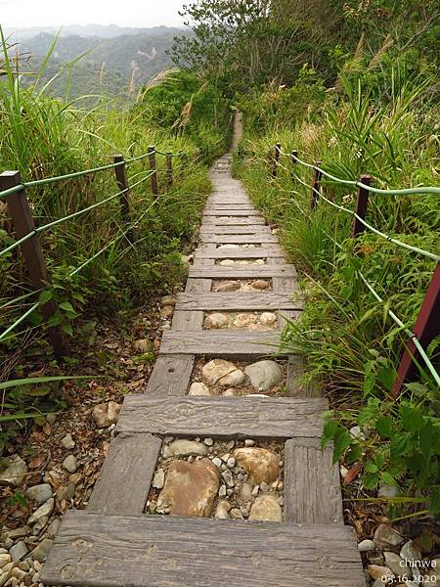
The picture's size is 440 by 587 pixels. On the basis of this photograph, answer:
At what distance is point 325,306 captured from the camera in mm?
1725

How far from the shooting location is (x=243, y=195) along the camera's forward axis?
21.0 feet

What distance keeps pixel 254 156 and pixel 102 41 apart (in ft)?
17.1

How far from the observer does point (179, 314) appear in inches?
87.4

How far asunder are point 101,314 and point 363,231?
155 cm

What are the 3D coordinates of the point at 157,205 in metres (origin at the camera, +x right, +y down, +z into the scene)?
(-0.59, -0.83, 3.39)

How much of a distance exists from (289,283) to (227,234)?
4.79ft

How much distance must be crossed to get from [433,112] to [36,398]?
12.6 ft

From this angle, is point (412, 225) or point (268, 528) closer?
point (268, 528)

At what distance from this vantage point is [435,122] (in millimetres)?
3074

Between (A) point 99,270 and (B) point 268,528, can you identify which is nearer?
(B) point 268,528

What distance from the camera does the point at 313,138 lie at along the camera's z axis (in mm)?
4246

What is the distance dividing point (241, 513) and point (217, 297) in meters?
1.40

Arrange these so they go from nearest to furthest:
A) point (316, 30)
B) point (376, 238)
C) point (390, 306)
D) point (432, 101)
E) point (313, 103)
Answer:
point (390, 306) → point (376, 238) → point (432, 101) → point (313, 103) → point (316, 30)

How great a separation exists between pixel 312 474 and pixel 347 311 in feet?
2.63

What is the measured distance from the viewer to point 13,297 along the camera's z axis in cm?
157

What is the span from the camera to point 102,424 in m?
1.48

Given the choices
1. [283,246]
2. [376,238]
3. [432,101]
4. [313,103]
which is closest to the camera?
[376,238]

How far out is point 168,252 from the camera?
9.35 ft

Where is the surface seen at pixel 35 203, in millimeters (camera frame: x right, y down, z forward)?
(-941, -462, 1833)

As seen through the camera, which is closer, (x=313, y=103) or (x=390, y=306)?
(x=390, y=306)

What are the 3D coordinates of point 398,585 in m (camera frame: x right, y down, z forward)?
(0.46, 0.75, 0.92)

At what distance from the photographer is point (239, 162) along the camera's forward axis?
986 cm
